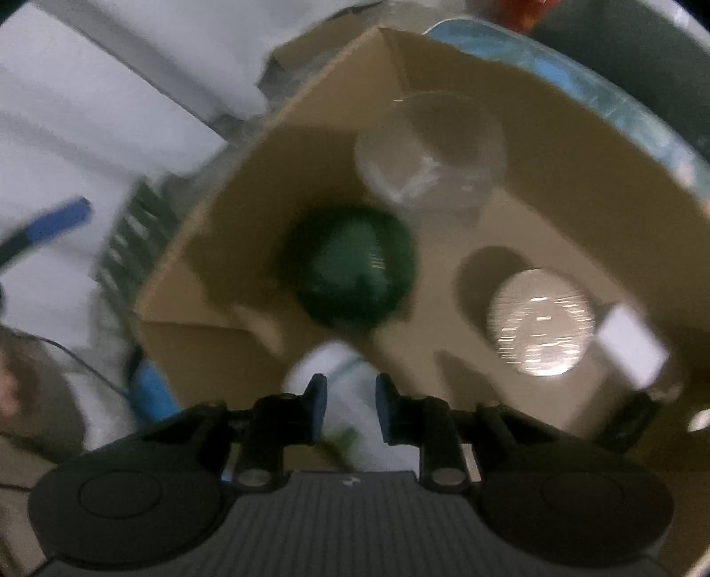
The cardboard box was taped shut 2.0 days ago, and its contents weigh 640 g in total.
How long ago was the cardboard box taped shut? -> 2.0 days ago
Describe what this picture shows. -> A black gripper is held over an open cardboard box with several small items inside, including a dark green round object, a clear cup and a white container.
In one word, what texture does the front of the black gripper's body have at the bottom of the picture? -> Ribbed
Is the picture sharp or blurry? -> The picture is rather blurry, with soft edges on most things.
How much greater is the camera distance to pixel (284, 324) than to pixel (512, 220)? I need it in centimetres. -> It's 3.7 cm farther away.
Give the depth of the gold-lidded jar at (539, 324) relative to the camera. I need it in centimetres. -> 16.0 cm from the camera.
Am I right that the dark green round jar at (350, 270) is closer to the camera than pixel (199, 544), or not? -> no
